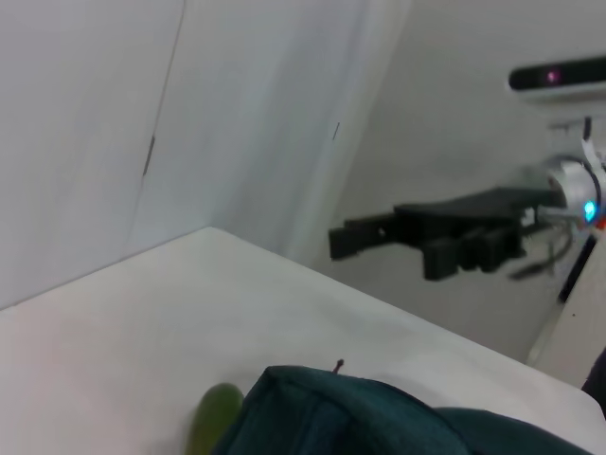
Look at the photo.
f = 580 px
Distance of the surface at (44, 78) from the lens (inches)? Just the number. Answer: 16.7
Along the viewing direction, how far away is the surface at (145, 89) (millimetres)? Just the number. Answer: 548
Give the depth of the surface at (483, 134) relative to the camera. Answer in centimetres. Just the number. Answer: 156.8
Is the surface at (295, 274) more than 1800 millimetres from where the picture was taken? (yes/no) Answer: no
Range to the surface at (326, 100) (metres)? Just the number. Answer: 1.124
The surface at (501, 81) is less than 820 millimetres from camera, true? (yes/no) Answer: no
